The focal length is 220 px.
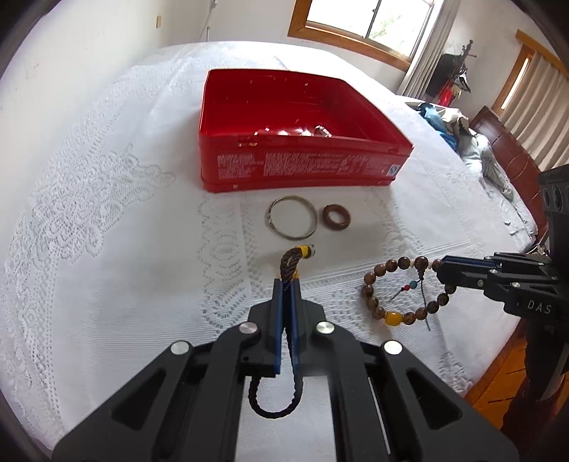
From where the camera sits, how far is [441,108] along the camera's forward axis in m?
1.150

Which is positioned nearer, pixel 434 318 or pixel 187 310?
pixel 187 310

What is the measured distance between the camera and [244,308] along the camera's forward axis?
0.159 metres

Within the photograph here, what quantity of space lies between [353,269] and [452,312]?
0.139 meters

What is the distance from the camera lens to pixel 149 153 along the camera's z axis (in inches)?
9.21

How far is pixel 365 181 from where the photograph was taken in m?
0.258

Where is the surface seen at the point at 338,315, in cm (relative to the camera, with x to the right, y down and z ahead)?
(4.3, 6.6, 17.0)

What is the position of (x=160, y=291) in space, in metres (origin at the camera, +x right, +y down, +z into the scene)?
(-0.102, 0.046, 0.153)

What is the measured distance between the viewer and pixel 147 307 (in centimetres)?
14.3

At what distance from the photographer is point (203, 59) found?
50.6cm

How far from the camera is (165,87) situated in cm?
35.4

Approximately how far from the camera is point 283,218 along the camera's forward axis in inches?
8.39

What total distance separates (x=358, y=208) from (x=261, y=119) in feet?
0.678

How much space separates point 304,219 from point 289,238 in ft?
0.094

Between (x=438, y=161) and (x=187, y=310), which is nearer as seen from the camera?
(x=187, y=310)

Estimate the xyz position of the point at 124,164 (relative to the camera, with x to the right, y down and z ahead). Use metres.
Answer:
(-0.211, -0.092, 0.219)

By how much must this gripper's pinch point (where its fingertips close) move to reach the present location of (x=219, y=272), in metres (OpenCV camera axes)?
(-0.054, -0.004, 0.042)

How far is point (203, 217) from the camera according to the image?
0.198 meters

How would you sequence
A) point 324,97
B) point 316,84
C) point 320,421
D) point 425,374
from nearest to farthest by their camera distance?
point 425,374, point 320,421, point 316,84, point 324,97

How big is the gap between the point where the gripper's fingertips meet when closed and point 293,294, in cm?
2.6

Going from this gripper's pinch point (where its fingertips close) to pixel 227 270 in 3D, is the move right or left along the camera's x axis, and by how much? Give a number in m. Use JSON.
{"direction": "left", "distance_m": 0.048}

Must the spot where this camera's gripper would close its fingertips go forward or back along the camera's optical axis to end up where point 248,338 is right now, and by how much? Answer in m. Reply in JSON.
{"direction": "back", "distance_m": 0.058}

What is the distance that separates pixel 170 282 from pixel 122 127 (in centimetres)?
30.8

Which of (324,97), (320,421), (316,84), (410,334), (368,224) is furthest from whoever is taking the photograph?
(324,97)

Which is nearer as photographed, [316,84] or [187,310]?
[187,310]

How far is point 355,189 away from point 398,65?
103.33 inches

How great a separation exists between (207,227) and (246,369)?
0.150m
